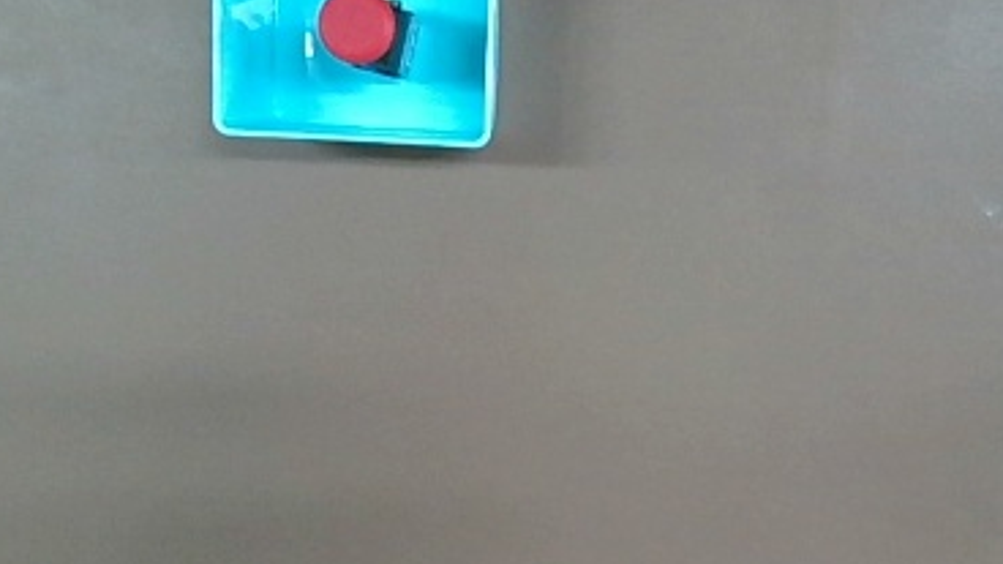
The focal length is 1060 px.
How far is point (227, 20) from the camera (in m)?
0.541
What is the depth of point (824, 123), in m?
0.612
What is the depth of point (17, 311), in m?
0.625
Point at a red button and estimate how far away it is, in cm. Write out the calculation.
Location: (355, 23)
Opposite edges: (320, 25), (396, 25)
Size in pixels = 396 − 320 = 76 px
Real size ≈ 3.8 cm
Depth = focal length × real size / size in pixels = 1060 × 3.8 / 76 = 53.0 cm
